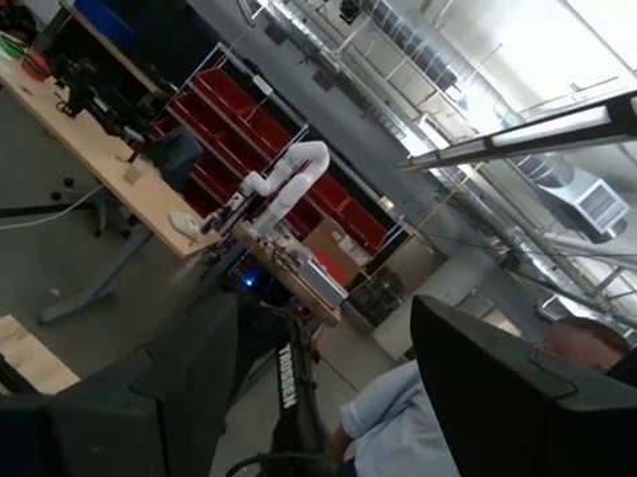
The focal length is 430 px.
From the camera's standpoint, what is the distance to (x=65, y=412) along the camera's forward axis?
0.115 feet

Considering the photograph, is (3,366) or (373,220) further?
(373,220)

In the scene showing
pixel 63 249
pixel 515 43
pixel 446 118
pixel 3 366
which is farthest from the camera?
pixel 446 118

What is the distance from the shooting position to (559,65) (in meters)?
3.043

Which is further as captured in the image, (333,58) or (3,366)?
(333,58)

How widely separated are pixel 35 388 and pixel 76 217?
2.631 meters

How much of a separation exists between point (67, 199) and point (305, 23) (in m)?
3.079

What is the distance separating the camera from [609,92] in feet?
9.410

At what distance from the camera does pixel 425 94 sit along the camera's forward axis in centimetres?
451.7

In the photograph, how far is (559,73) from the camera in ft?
10.196

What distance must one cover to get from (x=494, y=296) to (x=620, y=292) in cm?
141.3

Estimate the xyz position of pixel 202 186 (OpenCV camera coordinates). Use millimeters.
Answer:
(-1248, -561, 4537)

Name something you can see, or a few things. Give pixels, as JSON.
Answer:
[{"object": "person", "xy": [397, 427]}]

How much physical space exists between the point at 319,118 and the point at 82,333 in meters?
3.519

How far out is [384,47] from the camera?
4.445 meters

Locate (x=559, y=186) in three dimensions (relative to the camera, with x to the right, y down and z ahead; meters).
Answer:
(1.854, -0.404, 3.420)

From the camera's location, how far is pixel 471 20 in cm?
338.2

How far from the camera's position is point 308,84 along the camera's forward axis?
191.82 inches
